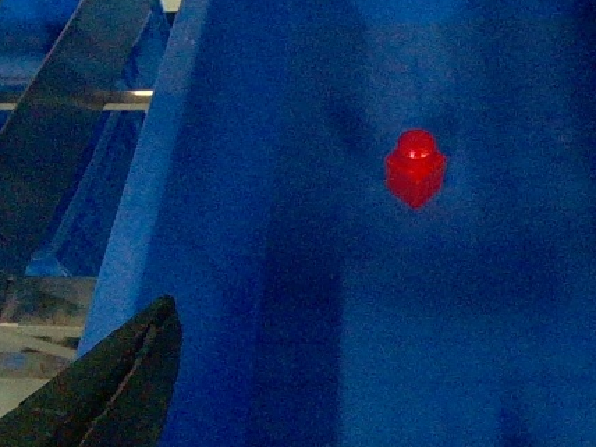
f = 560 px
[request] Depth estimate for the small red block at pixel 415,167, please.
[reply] 37.8 centimeters
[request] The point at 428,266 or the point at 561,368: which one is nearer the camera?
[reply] the point at 561,368
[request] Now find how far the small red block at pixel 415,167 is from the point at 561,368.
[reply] 15.9 centimeters
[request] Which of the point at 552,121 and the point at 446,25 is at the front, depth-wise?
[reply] the point at 552,121
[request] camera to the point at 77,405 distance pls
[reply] 7.6 centimeters
